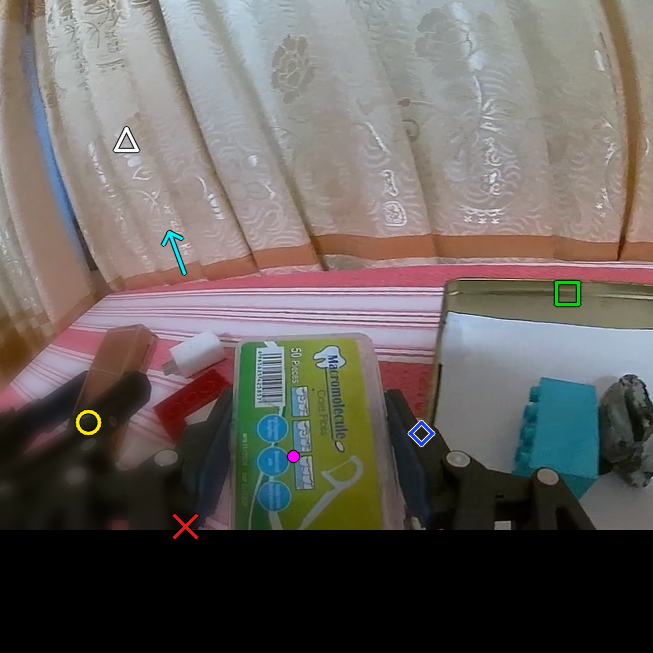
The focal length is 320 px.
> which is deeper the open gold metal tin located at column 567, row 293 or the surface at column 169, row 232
The surface at column 169, row 232
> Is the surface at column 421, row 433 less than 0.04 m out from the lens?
Nope
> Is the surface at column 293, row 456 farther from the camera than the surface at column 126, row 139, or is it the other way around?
The surface at column 126, row 139
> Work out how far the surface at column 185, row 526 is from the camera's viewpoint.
0.052 m
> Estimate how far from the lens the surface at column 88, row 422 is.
0.091 m
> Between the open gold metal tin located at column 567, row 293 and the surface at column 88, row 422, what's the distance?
0.314 m
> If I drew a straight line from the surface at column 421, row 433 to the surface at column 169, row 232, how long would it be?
0.481 m
